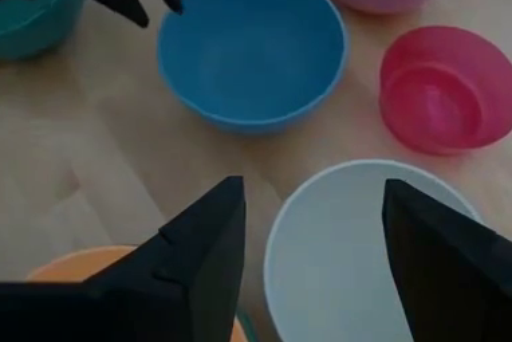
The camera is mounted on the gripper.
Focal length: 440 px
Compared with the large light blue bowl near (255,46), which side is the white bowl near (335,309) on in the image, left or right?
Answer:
right
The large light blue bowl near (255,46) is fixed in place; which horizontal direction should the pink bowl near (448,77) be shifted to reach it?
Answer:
left
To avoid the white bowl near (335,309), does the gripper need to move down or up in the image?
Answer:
up
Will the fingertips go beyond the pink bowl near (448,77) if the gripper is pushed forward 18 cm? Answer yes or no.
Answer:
no
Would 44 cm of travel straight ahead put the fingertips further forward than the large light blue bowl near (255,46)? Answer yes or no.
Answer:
yes
